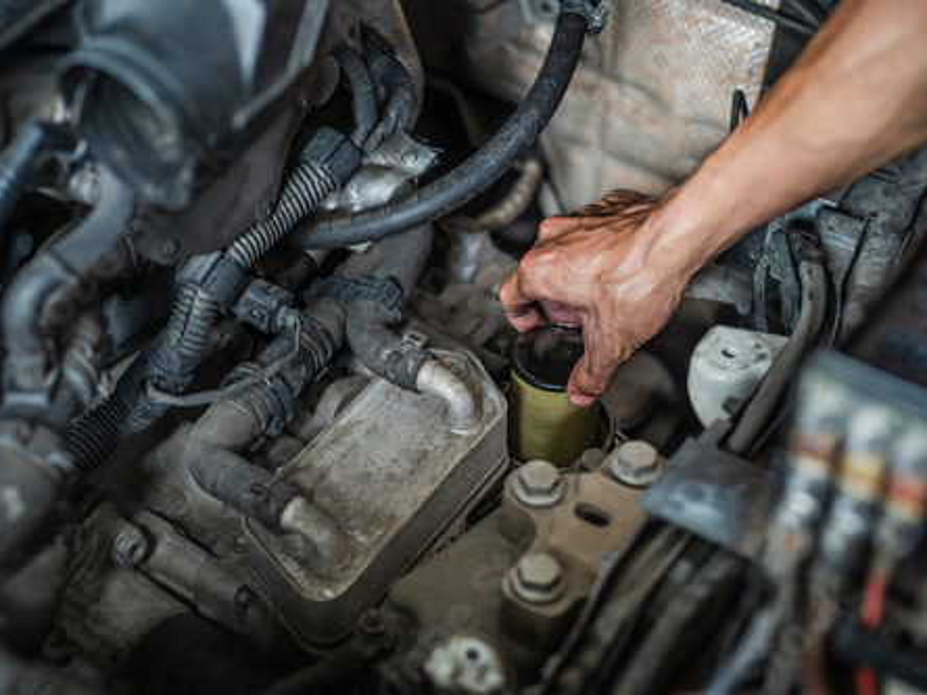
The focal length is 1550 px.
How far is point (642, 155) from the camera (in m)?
1.269
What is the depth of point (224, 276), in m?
0.955
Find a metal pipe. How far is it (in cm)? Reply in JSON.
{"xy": [449, 395], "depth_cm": 98.0}
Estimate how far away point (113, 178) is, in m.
0.866
